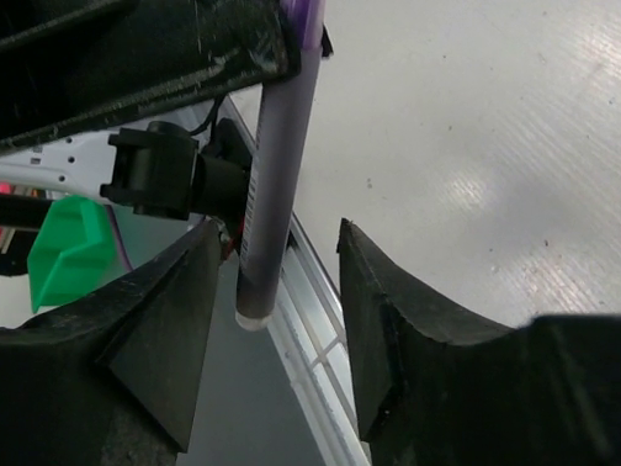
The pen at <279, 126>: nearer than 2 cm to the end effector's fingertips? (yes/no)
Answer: no
